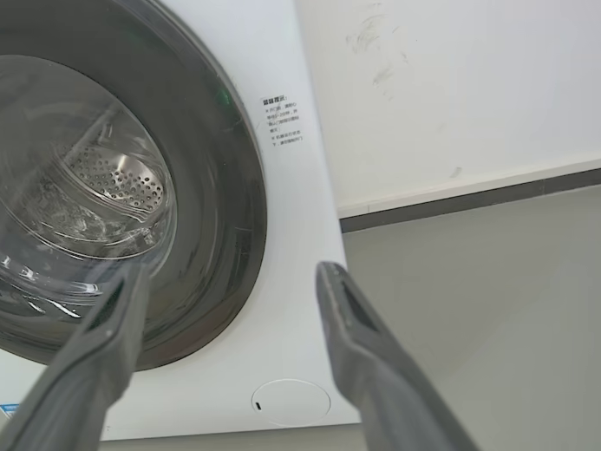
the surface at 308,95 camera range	40.3 cm
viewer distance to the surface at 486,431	64.2 cm
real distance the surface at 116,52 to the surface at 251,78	12.0 cm
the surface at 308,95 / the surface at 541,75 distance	79.2 cm
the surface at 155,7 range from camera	32.4 cm
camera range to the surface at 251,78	39.2 cm
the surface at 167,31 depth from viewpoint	32.8 cm
